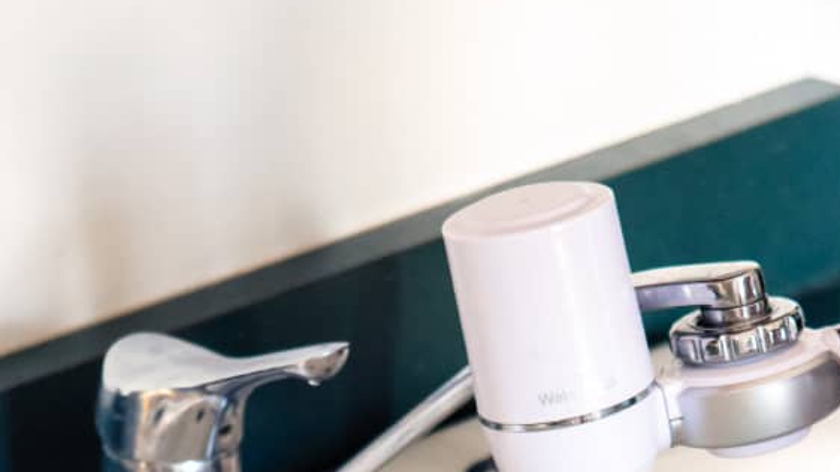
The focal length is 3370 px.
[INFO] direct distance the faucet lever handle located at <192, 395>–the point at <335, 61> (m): 0.28
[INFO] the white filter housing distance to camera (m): 1.27
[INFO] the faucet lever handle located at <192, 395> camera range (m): 1.38
